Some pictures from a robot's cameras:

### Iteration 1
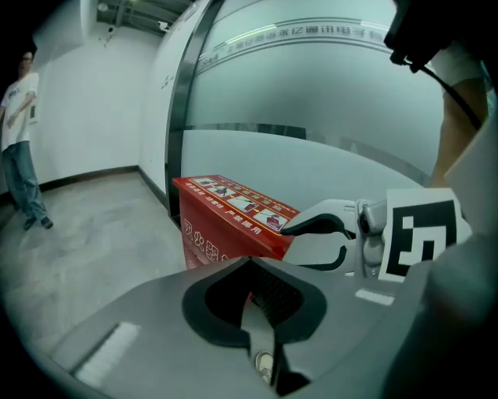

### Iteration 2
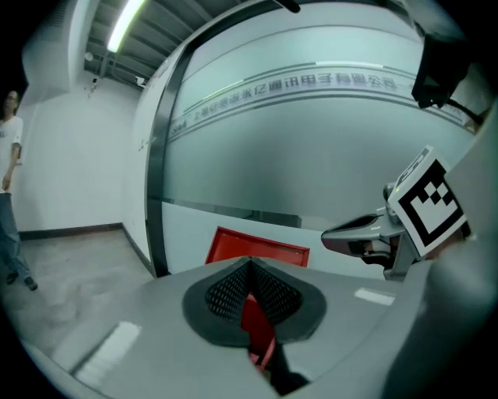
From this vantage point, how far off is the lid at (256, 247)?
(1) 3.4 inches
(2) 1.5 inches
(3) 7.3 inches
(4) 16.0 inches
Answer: 4
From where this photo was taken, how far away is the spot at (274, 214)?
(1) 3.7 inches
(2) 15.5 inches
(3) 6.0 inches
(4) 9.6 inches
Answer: 2
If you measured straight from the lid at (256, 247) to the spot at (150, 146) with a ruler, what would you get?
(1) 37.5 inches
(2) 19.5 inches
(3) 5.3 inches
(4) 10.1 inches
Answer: 1
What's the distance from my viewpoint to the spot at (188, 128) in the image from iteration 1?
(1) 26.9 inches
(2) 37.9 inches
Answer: 1
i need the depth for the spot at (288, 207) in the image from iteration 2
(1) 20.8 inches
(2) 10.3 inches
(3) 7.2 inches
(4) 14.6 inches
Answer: 4
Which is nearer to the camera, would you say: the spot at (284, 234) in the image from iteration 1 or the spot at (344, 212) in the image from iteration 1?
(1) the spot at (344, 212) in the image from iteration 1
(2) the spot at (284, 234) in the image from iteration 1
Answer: 1
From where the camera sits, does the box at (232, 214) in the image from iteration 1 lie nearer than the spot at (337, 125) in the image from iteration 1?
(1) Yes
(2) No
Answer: 1
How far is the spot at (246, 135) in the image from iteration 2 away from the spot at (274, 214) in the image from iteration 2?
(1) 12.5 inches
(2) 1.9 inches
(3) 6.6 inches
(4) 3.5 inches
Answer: 1
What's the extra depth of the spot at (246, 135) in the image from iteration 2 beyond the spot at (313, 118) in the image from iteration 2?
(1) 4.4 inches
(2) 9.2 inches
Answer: 1
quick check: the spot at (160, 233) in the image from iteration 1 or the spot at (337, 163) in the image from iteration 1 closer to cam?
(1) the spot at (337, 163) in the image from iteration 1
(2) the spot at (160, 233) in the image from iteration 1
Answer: 1
